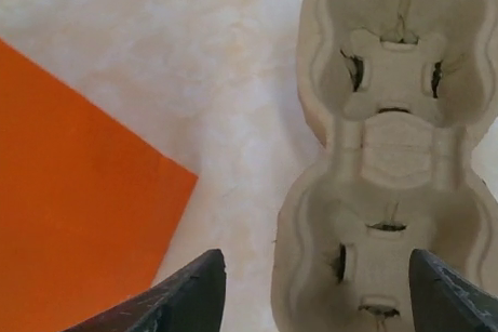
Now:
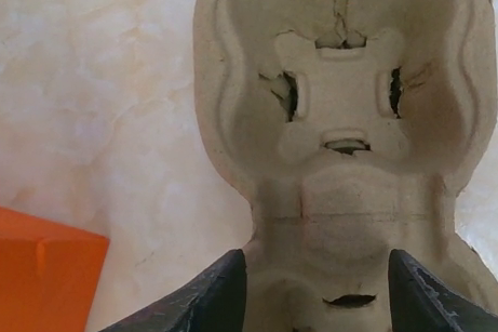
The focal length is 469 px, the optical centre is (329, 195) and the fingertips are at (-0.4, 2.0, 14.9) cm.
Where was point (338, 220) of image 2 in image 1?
[388, 148]
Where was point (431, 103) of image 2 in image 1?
[462, 83]
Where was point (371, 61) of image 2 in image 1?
[420, 54]
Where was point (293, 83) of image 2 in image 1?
[360, 66]
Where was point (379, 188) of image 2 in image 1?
[419, 130]
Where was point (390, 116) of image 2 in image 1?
[430, 95]
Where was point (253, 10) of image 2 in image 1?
[341, 6]
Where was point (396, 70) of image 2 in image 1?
[439, 63]
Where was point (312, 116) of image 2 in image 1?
[372, 89]
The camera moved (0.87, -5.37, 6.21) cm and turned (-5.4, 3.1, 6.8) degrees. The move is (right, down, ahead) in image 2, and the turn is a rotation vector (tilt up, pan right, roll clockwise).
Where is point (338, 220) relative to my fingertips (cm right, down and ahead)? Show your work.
Same point in image 1: (388, 148)
Lens distortion: small
With the camera's turn undone = (388, 148) rotated by (5.4, -3.1, -6.8) degrees = (354, 98)
Parallax in y = 98 - 220 = -122 px
Pixels from centre = 98 - 195 = -97 px
Depth = (focal length * move down - pixels from centre * move ahead) / parallax = (469 * (-5.37) - (-97) * 6.21) / (-122) = (-2518.53 - (-602.37)) / (-122) = -1916.16 / (-122) = 15.7 cm
Right of the camera = (x - centre x) * depth / focal length = (338 - 329) * 15.7 / 469 = 0.3 cm
Down from the camera = (y - centre y) * depth / focal length = (220 - 195) * 15.7 / 469 = 0.8 cm
Offset = (right, down, depth) - fingertips = (0.3, 0.8, 15.7) - (-0.4, 2.0, 14.9) = (0.7, -1.2, 0.8) cm
If I closed now, would that point be between the fingertips? maybe
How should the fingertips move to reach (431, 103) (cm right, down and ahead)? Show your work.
Same point in image 1: (462, 83)
Lens distortion: small
With the camera's turn undone = (462, 83) rotated by (5.4, -3.1, -6.8) degrees = (421, 23)
Parallax in y = 23 - 103 = -80 px
Pixels from centre = 23 - 195 = -172 px
Depth = (focal length * move down - pixels from centre * move ahead) / parallax = (469 * (-5.37) - (-172) * 6.21) / (-80) = (-2518.53 - (-1068.12)) / (-80) = -1450.41 / (-80) = 18.1 cm
Right of the camera = (x - centre x) * depth / focal length = (431 - 329) * 18.1 / 469 = 3.9 cm
Down from the camera = (y - centre y) * depth / focal length = (103 - 195) * 18.1 / 469 = -3.6 cm
Offset = (right, down, depth) - fingertips = (3.9, -3.6, 18.1) - (-0.4, 2.0, 14.9) = (4.3, -5.6, 3.2) cm
If I closed now, would that point be between the fingertips? no
